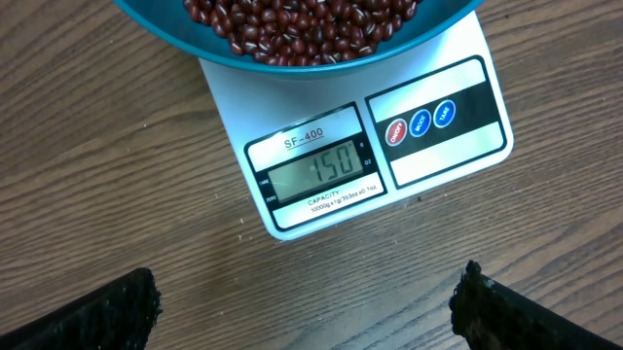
In the camera's frame, with x right, y down, z forward, what is the (x, y, z) position of the display in meters? -> (0.012, -0.006, 0.181)
